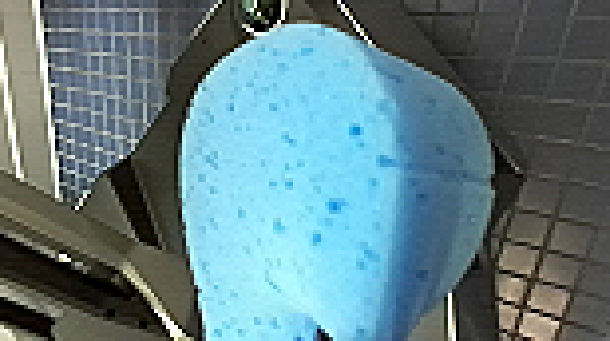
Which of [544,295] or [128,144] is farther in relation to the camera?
[128,144]

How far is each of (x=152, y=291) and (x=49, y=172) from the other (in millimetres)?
1026

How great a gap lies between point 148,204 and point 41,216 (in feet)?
0.806

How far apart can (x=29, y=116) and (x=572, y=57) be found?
126.9cm

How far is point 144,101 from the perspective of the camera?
0.835 meters

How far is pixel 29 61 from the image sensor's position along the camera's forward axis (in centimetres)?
94.7

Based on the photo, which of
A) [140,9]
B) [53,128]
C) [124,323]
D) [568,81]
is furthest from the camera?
[53,128]

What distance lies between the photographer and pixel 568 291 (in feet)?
1.738

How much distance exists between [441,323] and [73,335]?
0.327 metres

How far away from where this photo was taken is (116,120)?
0.904 m

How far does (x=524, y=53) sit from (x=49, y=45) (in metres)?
1.177

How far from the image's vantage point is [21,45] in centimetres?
92.0

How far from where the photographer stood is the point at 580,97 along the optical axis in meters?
0.467

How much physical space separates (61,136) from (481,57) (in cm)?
115.9

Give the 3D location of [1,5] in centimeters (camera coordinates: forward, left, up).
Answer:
(86.2, 79.6, 43.3)

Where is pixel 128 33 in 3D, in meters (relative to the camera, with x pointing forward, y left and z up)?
(0.806, 0.423, 0.328)

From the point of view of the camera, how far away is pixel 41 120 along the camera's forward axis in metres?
1.011

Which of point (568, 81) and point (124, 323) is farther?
point (568, 81)

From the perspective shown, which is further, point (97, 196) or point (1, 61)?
point (1, 61)

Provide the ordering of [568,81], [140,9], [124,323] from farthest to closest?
[140,9]
[568,81]
[124,323]

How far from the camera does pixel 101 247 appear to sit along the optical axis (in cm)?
30.8

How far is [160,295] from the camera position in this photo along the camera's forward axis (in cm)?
30.6

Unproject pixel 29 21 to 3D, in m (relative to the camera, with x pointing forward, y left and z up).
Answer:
(0.928, 0.775, 0.419)
